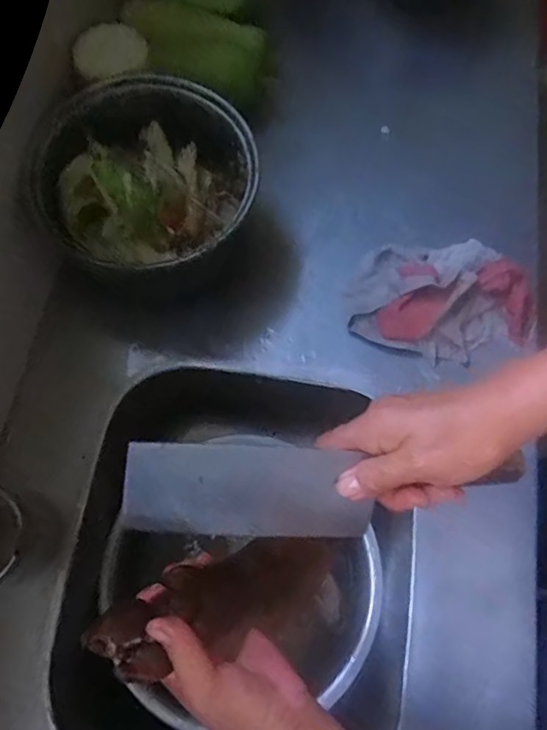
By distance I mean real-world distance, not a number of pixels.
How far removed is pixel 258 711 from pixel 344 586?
276mm

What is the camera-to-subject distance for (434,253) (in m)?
0.559

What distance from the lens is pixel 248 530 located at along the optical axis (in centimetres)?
34.8

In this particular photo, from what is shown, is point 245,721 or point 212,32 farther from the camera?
point 212,32

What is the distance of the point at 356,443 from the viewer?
330mm

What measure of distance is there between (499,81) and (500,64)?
19 mm

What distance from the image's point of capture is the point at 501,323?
550 millimetres

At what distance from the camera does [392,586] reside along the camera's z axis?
528mm

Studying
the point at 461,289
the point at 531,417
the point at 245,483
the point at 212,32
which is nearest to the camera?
the point at 531,417

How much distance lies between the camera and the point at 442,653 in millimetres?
464

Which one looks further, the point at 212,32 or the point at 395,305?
the point at 212,32

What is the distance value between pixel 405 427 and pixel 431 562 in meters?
0.259

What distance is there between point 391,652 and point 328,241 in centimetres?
42.9

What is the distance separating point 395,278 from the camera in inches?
21.11

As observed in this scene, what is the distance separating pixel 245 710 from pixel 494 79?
2.462 feet

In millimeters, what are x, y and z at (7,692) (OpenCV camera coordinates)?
(-219, 269, 426)

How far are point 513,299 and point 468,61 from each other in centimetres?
35.6

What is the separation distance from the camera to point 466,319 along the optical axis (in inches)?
21.35

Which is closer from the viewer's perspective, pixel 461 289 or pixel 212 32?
pixel 461 289

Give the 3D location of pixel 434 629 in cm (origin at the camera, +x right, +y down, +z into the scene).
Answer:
(14.7, 24.3, 47.5)

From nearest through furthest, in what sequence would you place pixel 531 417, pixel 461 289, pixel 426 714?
1. pixel 531 417
2. pixel 426 714
3. pixel 461 289

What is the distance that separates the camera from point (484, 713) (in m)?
0.437

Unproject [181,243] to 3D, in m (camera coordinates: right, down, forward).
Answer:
(-0.092, -0.122, 0.517)
